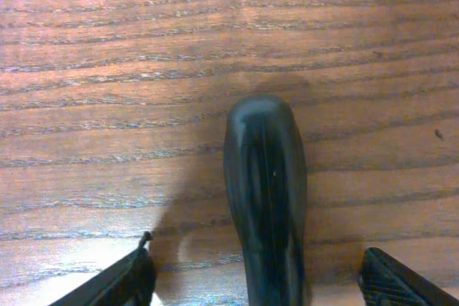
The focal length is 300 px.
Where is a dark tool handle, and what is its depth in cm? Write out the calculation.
Location: (263, 147)
Edge pixels: (232, 214), (304, 212)
Apparent size = sqrt((304 - 232)^2 + (214 - 212)^2) = 72 px
True size: about 2.1 cm
Distance = focal length * true size / apparent size = 300 * 2.1 / 72 = 8.8 cm
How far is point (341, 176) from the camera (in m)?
0.098
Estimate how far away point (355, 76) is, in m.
0.097
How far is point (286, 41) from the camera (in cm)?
9.7
